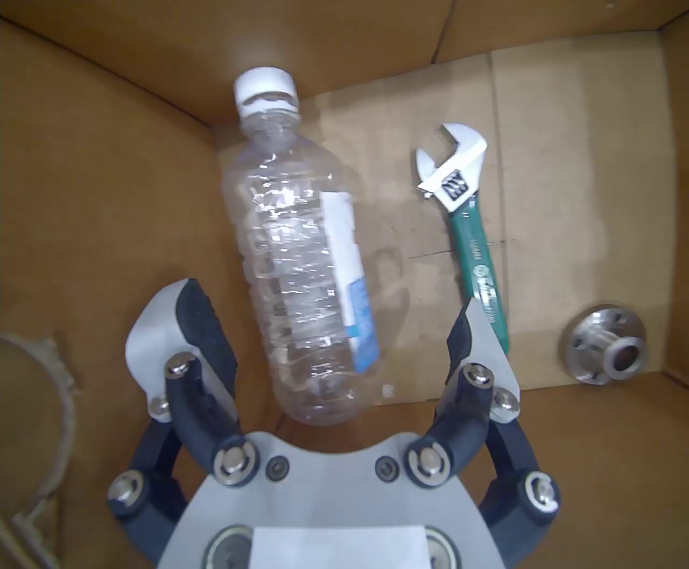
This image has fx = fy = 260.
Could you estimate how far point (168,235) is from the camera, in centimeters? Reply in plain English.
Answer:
Seen from the camera, point (168,235) lies at a depth of 12.0 cm.
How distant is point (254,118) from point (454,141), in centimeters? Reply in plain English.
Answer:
Straight-line distance, point (454,141) to point (254,118): 11.3 cm.
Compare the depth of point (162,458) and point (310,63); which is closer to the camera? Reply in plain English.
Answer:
Between point (162,458) and point (310,63), the one that comes first in depth is point (162,458).
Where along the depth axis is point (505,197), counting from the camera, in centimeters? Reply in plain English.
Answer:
Point (505,197) sits 15.3 cm from the camera.
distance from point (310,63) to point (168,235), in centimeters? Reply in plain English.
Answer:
The Euclidean distance from point (310,63) to point (168,235) measures 10.8 cm.
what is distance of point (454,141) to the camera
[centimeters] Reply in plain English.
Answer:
The camera is separated from point (454,141) by 14.9 cm.
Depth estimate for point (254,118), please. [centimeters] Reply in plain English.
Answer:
From the viewpoint of this photo, point (254,118) is 12.5 cm away.
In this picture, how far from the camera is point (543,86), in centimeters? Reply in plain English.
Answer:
The camera sees point (543,86) at a depth of 13.5 cm.
